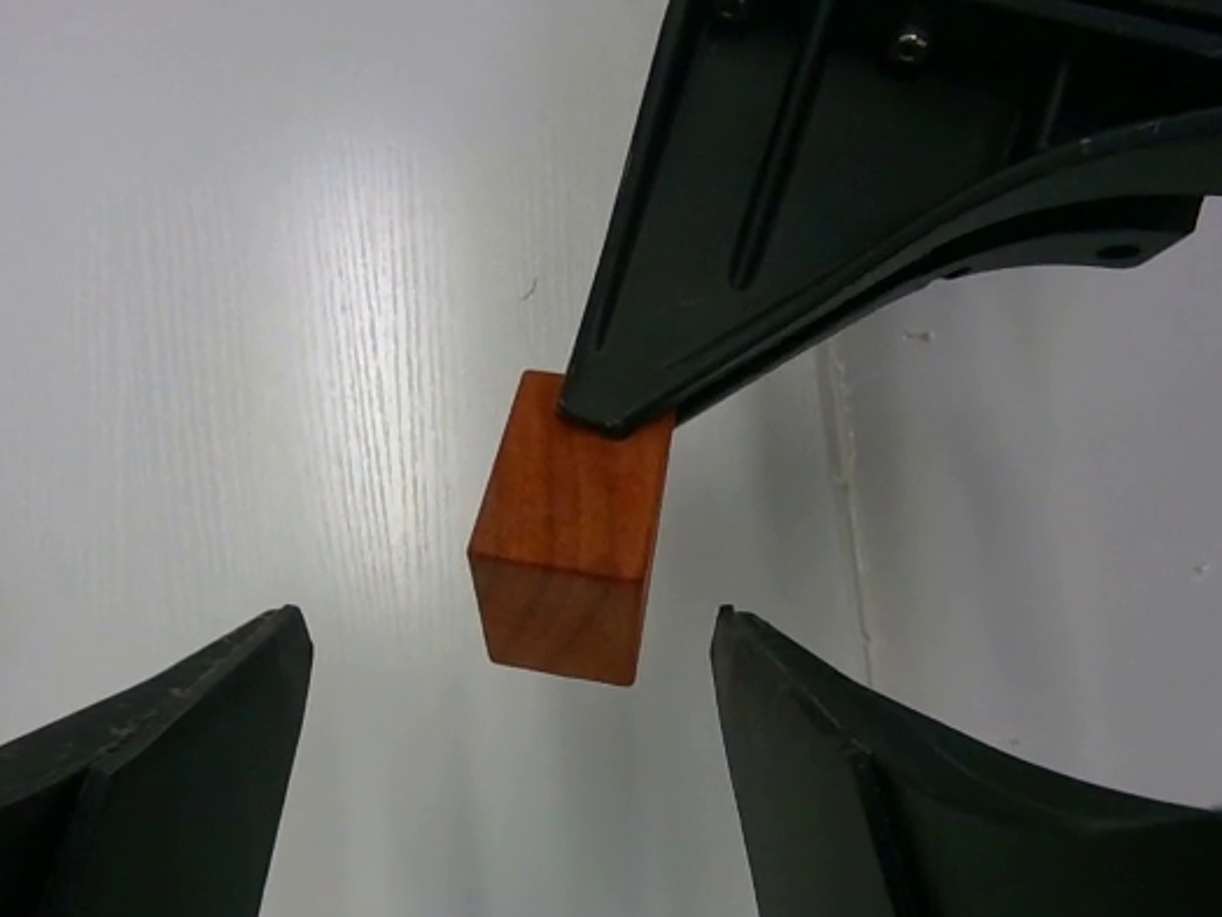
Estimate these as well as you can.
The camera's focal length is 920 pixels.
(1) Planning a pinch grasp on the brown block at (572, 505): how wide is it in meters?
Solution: 0.029 meters.
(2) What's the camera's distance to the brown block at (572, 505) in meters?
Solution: 0.151 meters.
